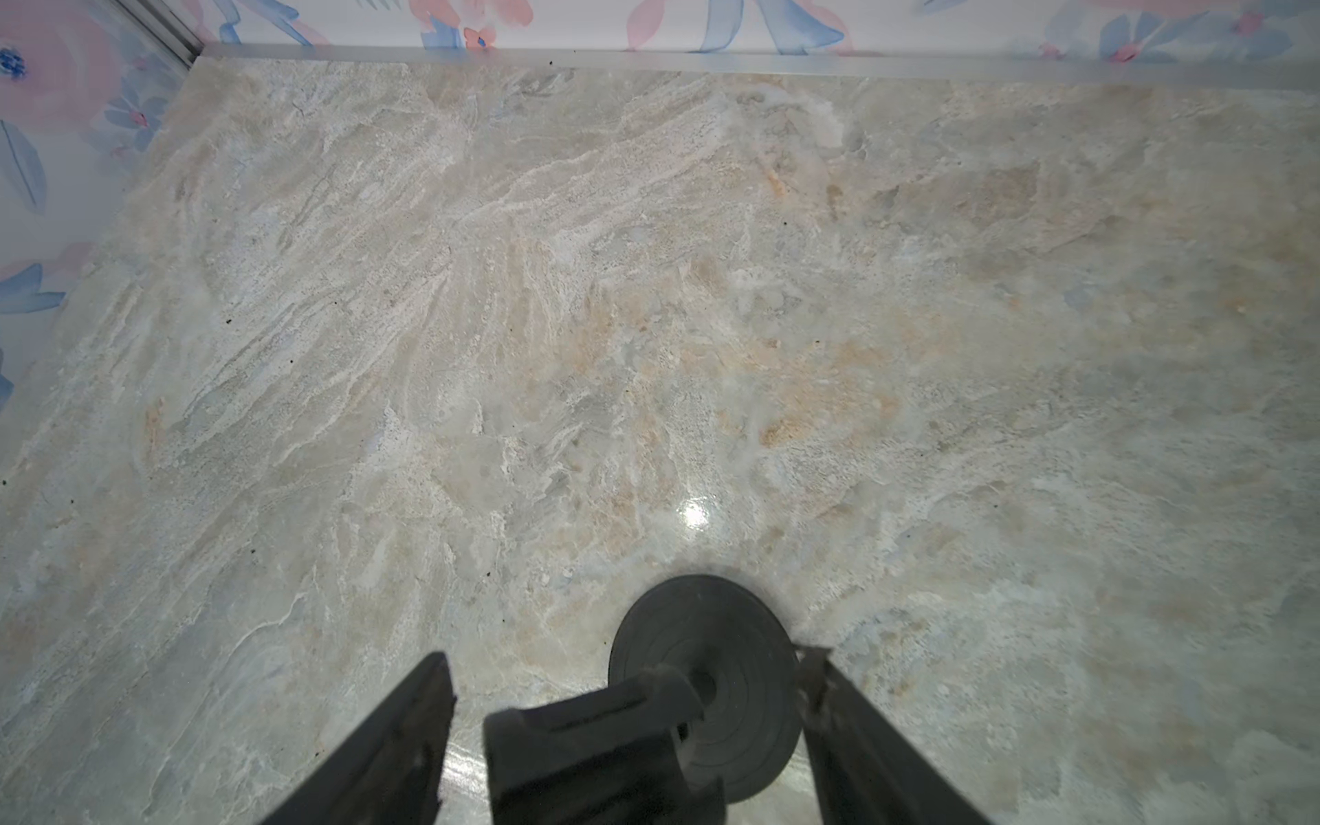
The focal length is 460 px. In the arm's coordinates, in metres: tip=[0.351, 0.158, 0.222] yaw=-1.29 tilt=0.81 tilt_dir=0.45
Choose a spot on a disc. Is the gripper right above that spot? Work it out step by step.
Disc: at (698, 625)
Going straight down, the gripper lands at: (649, 659)
Offset right in the image ≈ 0.003 m
Offset up in the image ≈ -0.006 m (as if seen from straight overhead; perspective puts the point's pixel above the landing spot)
Image right, in the arm's axes = (cos(yaw), sin(yaw)) = (cos(-1.29), sin(-1.29)) = (0.277, -0.961)
Image up, in the arm's axes = (-sin(yaw), cos(yaw)) = (0.961, 0.277)
Move = offset right * image right + offset up * image up = 0.003 * (0.277, -0.961) + (-0.006) * (0.961, 0.277) = (-0.005, -0.005) m
New position = tip + move = (0.351, 0.158) + (-0.005, -0.005) = (0.346, 0.153) m
Length of the move = sqrt((-0.005)^2 + (-0.005)^2) = 0.007 m
Lined up (within 0.02 m)? 0.007 < 0.02, so yes
